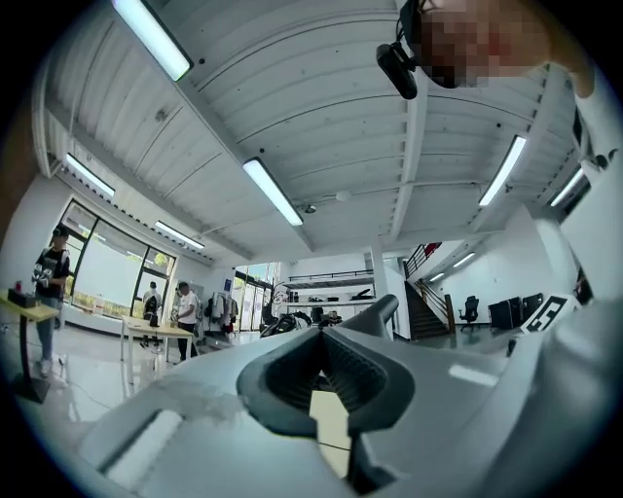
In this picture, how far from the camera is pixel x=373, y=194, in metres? 1.76 metres
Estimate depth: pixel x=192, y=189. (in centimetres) 156 centimetres
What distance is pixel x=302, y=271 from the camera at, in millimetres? 5387 millimetres
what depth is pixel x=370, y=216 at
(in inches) 86 inches
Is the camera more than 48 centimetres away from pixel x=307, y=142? yes
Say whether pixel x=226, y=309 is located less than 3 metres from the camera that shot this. no
